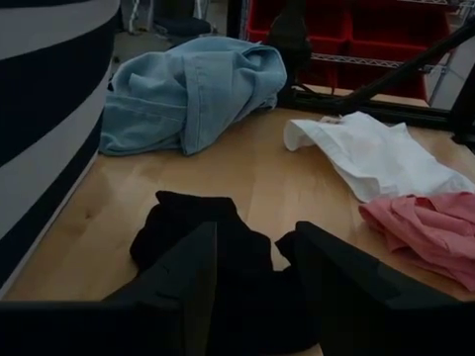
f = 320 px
**Along the approach axis only, how far from the fingertips to the pink garment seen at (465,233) in meters?**
0.195 meters.

**On which side, left or right, of the fingers is the pink garment?**
Right.

